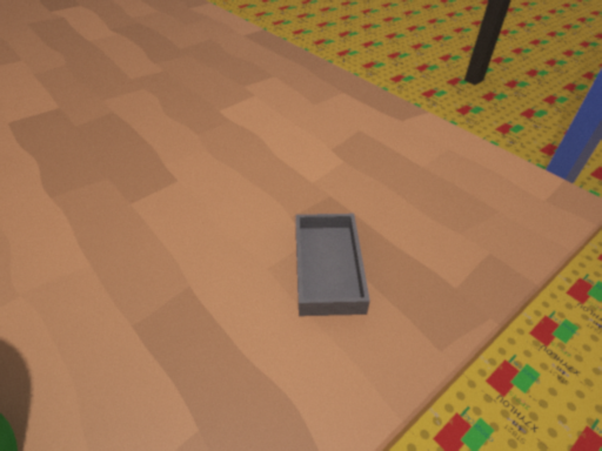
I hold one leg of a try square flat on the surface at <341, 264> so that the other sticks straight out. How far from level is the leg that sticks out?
90°.
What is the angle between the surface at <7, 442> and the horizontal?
87°.
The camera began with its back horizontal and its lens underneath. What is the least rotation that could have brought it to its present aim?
44°.
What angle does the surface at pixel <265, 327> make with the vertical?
90°.
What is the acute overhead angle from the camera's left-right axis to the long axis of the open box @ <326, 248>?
88°.
